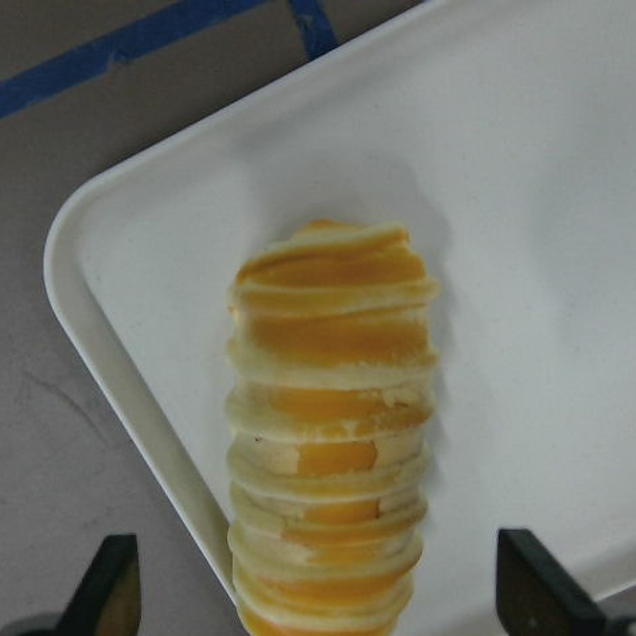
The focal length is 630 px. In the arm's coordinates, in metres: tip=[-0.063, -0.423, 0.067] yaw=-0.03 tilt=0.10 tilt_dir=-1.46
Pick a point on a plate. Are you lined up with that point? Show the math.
Plate: at (523, 131)
Going straight down, the gripper lands at: (305, 495)
Error right in the image ≈ 0.075 m
Error up in the image ≈ 0.106 m
Image right, in the arm's axes = (cos(yaw), sin(yaw)) = (cos(-0.03), sin(-0.03)) = (1.000, -0.030)
Image up, in the arm's axes = (-sin(yaw), cos(yaw)) = (0.030, 1.000)
Move = error right × image right + error up × image up = 0.075 × (1.000, -0.030) + 0.106 × (0.030, 1.000) = (0.078, 0.104) m
Target = tip + move = (-0.063, -0.423) + (0.078, 0.104) = (0.015, -0.319) m
Distance to move = √(0.078² + 0.104²) = 0.130 m
Lined up (within 0.02 m)? 0.130 ≥ 0.02, so no
